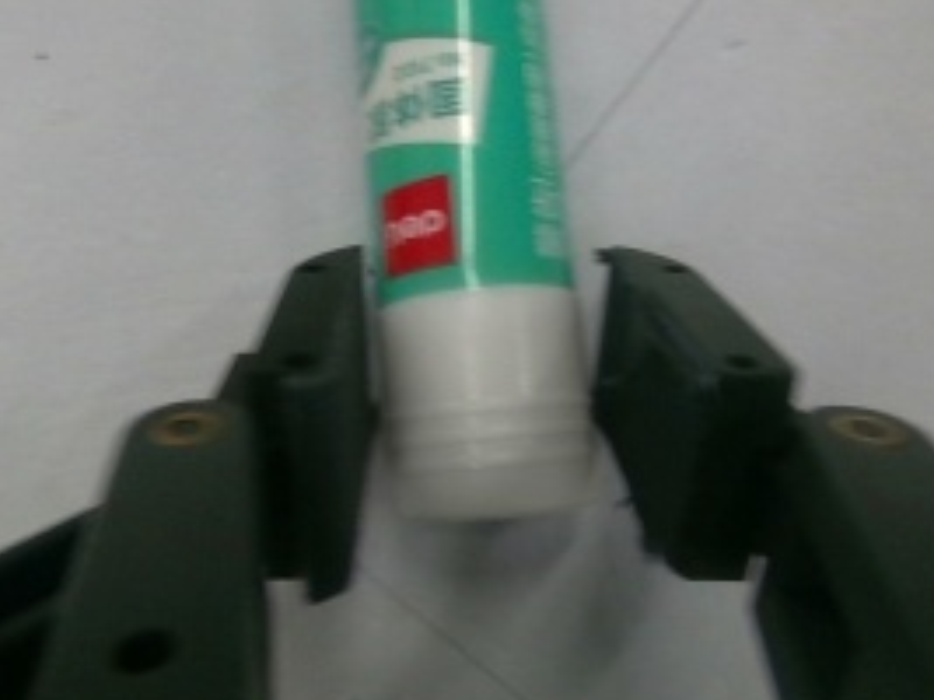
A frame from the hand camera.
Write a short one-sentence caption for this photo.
A dark two-fingered gripper is positioned around the white end of a green glue stick.

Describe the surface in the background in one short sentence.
It is a plain, pale grey-white surface with a few thin dark lines and small marks.

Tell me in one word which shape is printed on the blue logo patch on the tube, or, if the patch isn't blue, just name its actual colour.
Red

To pick up the white cap located at (487, 414), how wide is it across? Measure in mm. Format: JSON
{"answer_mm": 23}

